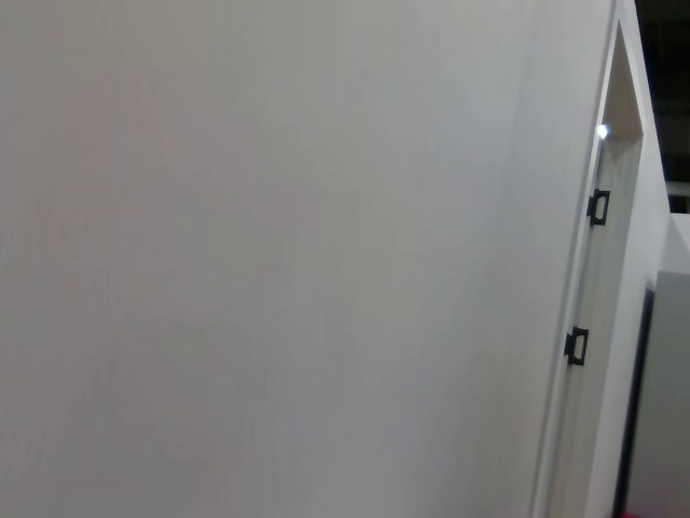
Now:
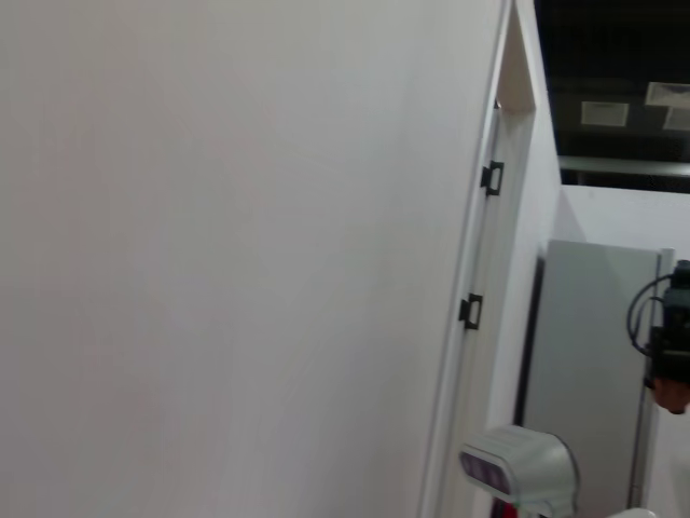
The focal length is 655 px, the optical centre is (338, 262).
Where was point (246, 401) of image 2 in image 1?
[360, 432]
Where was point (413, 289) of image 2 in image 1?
[519, 322]
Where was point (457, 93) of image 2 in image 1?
[563, 123]
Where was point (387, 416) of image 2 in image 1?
[493, 452]
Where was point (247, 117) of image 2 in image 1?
[366, 157]
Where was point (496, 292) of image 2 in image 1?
[603, 327]
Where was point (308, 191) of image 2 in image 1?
[420, 226]
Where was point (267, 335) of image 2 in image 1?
[380, 367]
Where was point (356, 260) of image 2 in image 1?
[463, 293]
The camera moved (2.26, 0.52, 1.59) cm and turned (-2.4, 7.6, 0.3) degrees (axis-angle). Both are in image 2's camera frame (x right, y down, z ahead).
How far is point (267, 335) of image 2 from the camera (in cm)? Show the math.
Match in image 1: (380, 367)
Lens distortion: small
With the camera's turn undone = (380, 367) rotated by (2.4, -7.6, -0.3) degrees = (293, 339)
Shift in x = 293 - 267 = 26 px
Pixels from centre = 293 - 338 = -45 px
Depth = (focal length * move right - pixels from centre * move ahead) / shift = (655 * 2.26 - (-45) * 1.59) / 26 = (1480.3 - (-71.55)) / 26 = 1551.85 / 26 = 59.7 cm
